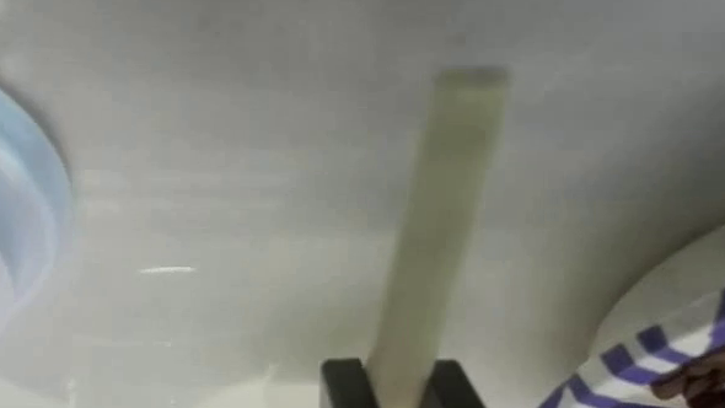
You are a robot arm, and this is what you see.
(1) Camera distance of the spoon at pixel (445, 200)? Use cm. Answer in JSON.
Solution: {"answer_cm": 18.2}
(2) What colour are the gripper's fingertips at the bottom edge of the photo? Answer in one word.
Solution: Black
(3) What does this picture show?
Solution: It shows a gripper holding a flat, cream-coloured stick-like object above a pale, glossy surface, with a pale blue rounded item and a striped container partly in view at the sides.
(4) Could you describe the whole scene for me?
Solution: A gripper with dark fingertips holds a long, flat, cream-coloured stick-like object over a shiny pale grey surface. A rounded, pale blue item is partly visible at the left edge. At the lower right is part of a round white container with purple-blue stripes and something brown in it.
